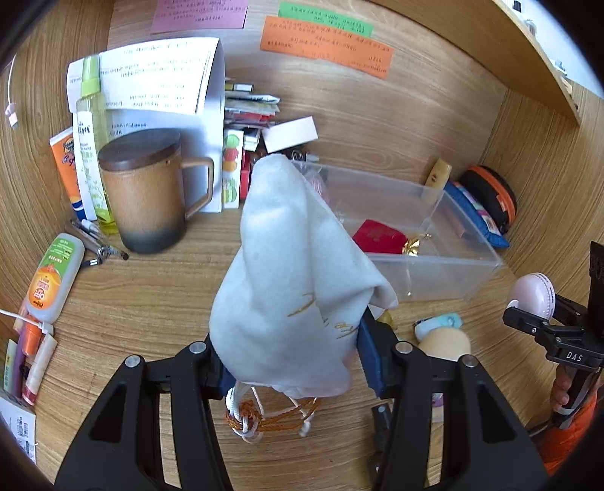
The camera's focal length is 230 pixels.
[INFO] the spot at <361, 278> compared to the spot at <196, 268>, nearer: the spot at <361, 278>
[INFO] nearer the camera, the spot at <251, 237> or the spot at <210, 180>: the spot at <251, 237>
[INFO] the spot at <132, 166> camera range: 5.8 in
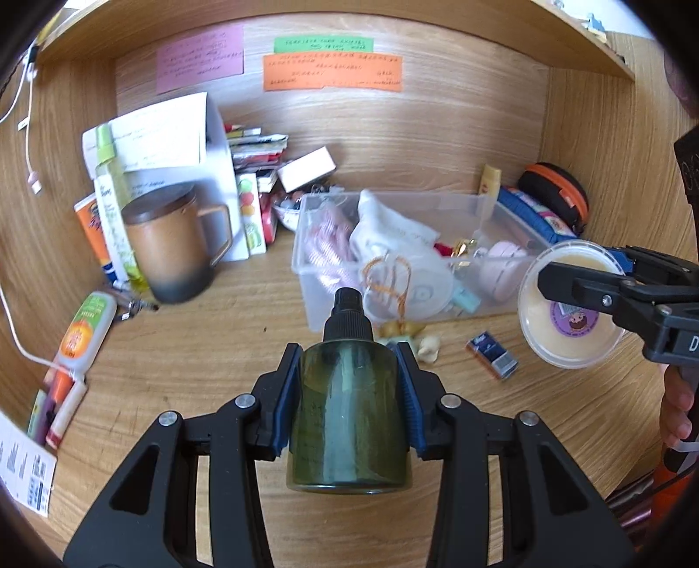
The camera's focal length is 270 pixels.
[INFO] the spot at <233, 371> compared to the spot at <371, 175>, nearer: the spot at <233, 371>
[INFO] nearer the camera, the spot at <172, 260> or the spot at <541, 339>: the spot at <541, 339>
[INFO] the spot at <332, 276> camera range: 7.7 in
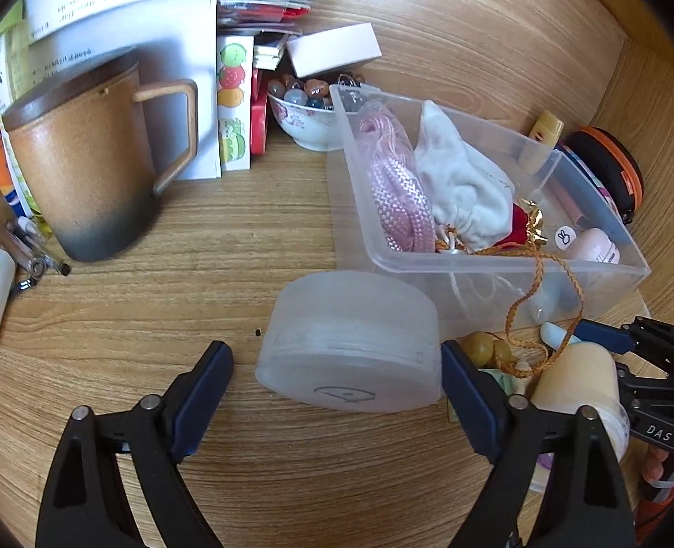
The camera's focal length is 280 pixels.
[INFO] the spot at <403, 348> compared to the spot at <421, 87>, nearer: the spot at <403, 348>
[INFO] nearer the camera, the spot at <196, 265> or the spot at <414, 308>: the spot at <414, 308>
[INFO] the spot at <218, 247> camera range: 6.2 in
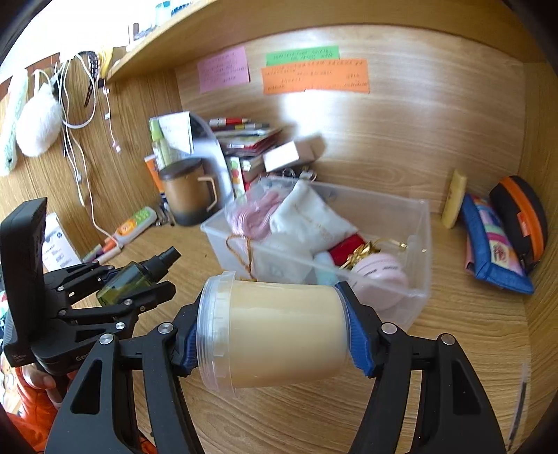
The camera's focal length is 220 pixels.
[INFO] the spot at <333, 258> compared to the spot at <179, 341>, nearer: the spot at <179, 341>
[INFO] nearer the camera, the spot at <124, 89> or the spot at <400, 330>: the spot at <400, 330>
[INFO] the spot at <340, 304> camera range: 3.7 in
